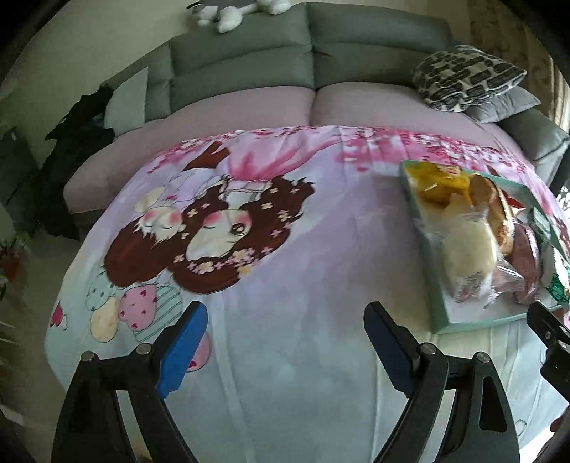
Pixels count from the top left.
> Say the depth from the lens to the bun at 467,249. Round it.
5 in, roughly.
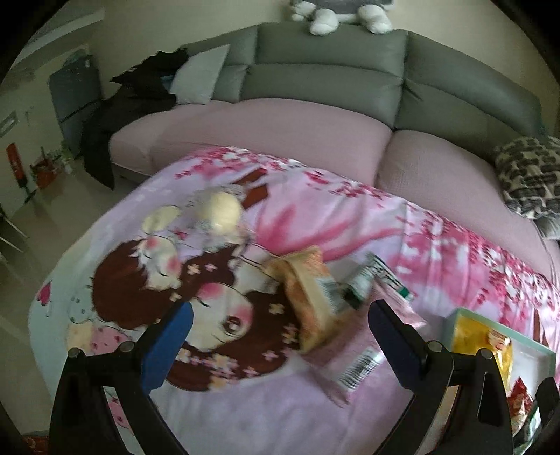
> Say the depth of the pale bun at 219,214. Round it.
9 in, roughly.
